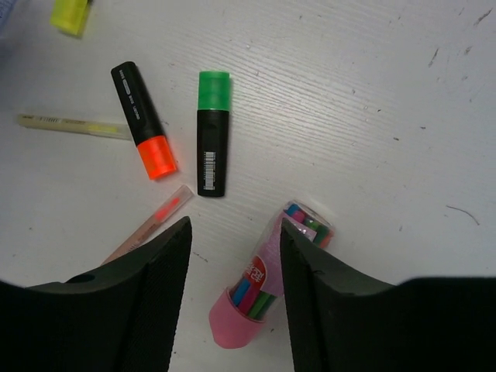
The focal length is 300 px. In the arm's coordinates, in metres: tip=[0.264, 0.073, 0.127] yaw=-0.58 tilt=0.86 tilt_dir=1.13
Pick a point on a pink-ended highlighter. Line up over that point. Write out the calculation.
Pink-ended highlighter: pixel (183, 194)
Going straight down, the gripper lands at: (262, 204)
Error right in the image: about -0.071 m
Error up in the image: about 0.007 m
Image right, in the arm's axes = (cos(yaw), sin(yaw)) = (cos(-0.58), sin(-0.58)) = (0.836, -0.548)
Image up, in the arm's axes = (-sin(yaw), cos(yaw)) = (0.548, 0.836)
Move = error right * image right + error up * image up = -0.071 * (0.836, -0.548) + 0.007 * (0.548, 0.836) = (-0.056, 0.045) m
New position = tip + move = (0.264, 0.073) + (-0.056, 0.045) = (0.208, 0.118) m
Distance to move = sqrt((-0.056)^2 + 0.045^2) = 0.072 m
Lined up to begin with (within 0.02 m)? 0.072 >= 0.02, so no
